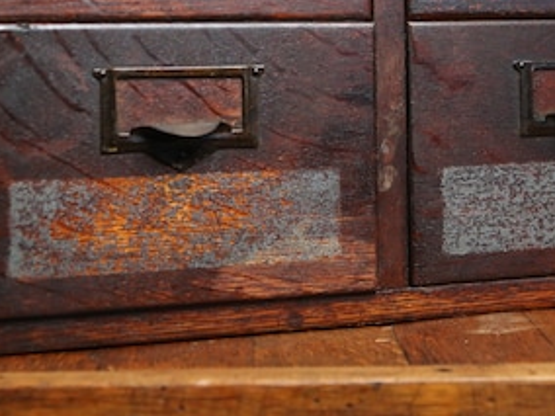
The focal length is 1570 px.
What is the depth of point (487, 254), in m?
0.635
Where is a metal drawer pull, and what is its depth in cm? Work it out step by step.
Position in the image: (178, 110)
Endpoints: (100, 114), (258, 108)
Size in the image = √((258 - 100)² + (114 - 108)²) = 158 px
Physical size ≈ 6.0 cm
Distance from the camera = focal length × physical size / size in the image = 1570 × 6.0 / 158 = 59.6 cm
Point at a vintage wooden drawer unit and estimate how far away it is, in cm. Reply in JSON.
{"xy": [317, 20], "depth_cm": 61.8}
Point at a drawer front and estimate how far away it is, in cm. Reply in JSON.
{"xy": [165, 165], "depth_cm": 60.1}
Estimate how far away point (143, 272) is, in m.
0.599
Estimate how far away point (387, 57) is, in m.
0.625
